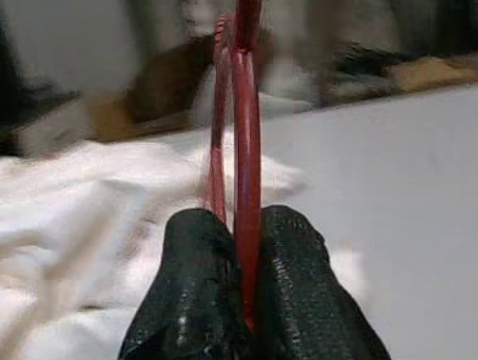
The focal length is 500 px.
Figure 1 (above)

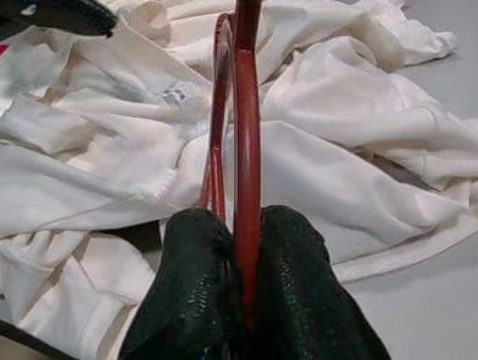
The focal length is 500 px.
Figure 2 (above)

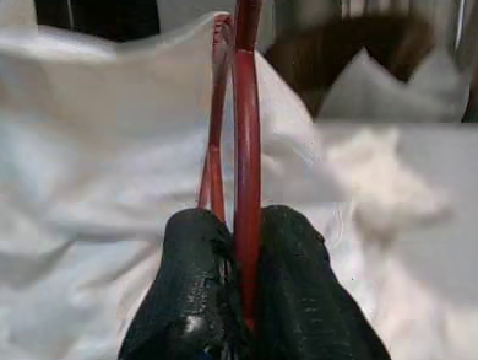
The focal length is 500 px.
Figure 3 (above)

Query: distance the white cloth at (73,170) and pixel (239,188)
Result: 19.8 centimetres.
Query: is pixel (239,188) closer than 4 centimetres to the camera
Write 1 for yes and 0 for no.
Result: 0
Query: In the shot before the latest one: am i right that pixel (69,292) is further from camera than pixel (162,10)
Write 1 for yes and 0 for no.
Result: 0
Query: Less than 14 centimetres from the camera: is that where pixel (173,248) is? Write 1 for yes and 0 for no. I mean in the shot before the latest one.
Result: 1
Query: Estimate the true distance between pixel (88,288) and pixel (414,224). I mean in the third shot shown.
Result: 31.9 centimetres.
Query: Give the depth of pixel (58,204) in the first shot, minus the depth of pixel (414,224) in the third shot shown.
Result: -16.5 centimetres.
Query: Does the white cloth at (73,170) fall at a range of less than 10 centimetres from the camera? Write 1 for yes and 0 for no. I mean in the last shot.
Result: 0
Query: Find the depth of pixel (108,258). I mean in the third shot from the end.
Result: 29.4 centimetres.
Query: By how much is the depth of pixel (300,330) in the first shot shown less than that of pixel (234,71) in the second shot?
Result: 2.6 centimetres.
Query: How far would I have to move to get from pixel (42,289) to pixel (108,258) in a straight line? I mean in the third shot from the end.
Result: 4.2 centimetres.
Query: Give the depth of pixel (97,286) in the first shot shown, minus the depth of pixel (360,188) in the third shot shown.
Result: -22.6 centimetres.
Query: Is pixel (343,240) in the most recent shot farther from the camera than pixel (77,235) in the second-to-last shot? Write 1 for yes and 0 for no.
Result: 1
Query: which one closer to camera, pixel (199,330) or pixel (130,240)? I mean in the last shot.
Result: Pixel (199,330).
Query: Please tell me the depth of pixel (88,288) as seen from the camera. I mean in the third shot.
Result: 24.8 centimetres.
